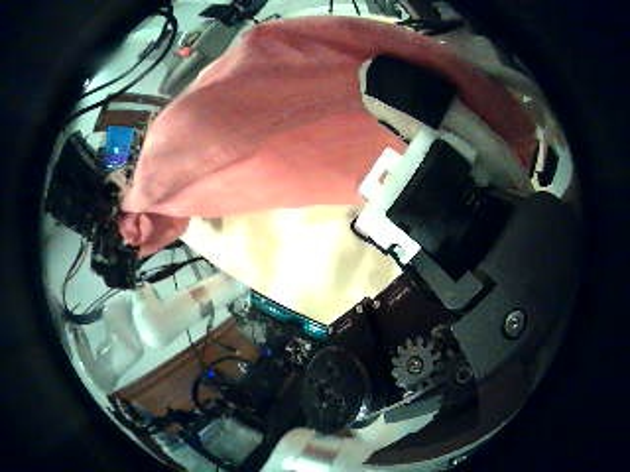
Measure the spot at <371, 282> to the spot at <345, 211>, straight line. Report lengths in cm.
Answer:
Around 12.5 cm.
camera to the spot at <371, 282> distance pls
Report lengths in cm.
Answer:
Roughly 22.9 cm.
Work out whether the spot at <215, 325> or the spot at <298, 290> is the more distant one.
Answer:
I'd go with the spot at <215, 325>.
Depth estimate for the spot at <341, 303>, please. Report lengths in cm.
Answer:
25.7 cm or so.
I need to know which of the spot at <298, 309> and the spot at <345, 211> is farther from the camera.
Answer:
It would be the spot at <298, 309>.
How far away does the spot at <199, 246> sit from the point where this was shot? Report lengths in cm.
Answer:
Roughly 41.8 cm.
